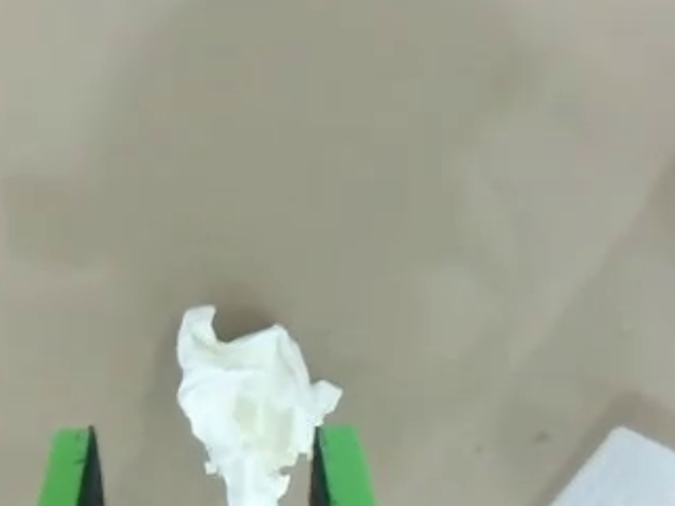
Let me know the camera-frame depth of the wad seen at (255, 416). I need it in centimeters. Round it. about 23 cm
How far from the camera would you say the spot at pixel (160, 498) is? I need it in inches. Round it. about 11 in
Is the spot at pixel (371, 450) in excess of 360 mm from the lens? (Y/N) N
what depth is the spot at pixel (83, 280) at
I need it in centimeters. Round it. about 24 cm
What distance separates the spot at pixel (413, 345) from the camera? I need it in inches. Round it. about 10 in
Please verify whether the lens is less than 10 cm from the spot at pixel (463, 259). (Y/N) N
